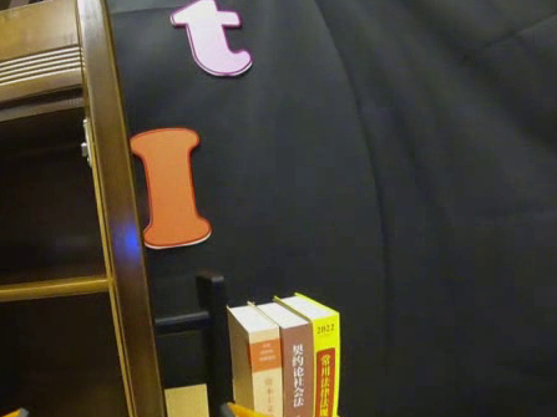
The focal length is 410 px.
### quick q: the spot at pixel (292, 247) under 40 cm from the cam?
No

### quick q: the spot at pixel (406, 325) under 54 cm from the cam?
No

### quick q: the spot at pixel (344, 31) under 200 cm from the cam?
Yes

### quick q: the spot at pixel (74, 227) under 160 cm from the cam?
Yes

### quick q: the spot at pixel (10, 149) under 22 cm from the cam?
No

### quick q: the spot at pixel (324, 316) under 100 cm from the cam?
Yes

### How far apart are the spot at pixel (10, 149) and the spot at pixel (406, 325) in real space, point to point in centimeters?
Approximately 107 cm

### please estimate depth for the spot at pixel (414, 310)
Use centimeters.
Approximately 105 cm

